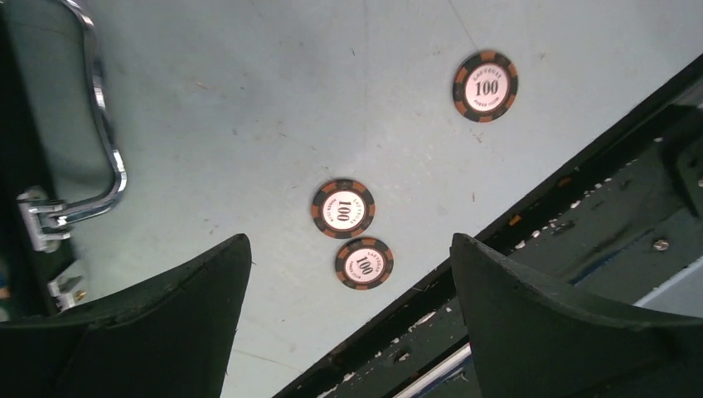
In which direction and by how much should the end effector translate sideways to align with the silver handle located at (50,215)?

left: 14.7 cm

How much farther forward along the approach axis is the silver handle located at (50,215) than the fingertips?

2.3 cm

